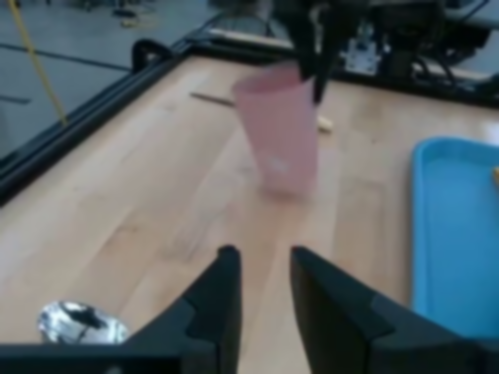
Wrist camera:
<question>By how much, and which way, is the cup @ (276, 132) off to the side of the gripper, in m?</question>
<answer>0.030 m right</answer>
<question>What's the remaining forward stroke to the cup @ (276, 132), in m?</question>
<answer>Around 0.223 m</answer>
